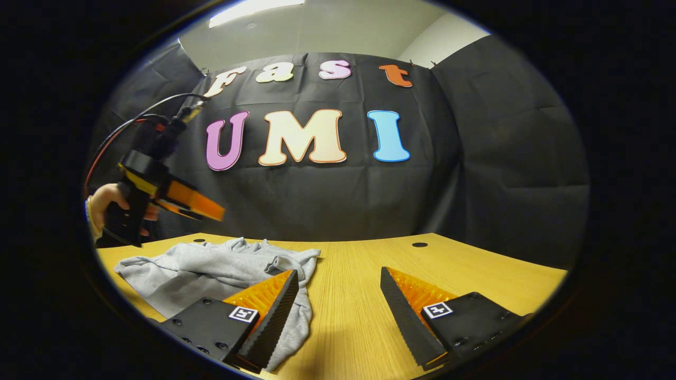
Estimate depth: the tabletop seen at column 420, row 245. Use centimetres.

Depth: 55.3 centimetres.

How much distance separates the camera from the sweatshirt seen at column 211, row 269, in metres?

0.255 metres, roughly.

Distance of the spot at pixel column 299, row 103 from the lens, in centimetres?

Roughly 70.3 centimetres from the viewpoint.

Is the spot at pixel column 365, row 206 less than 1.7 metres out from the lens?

Yes.

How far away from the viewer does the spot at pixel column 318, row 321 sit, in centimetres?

17.5 centimetres.

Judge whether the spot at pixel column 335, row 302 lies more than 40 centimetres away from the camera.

No.

